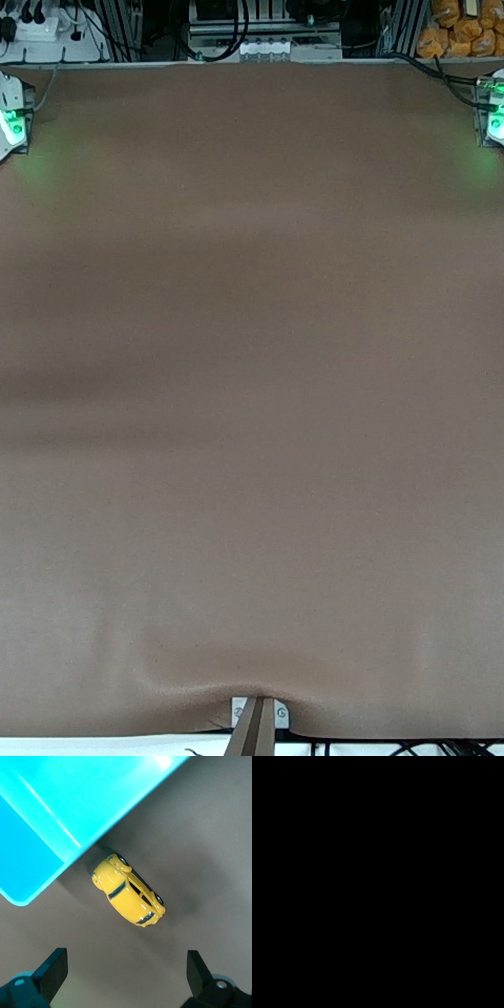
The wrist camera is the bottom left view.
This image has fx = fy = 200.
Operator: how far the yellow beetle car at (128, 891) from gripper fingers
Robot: 10 centimetres
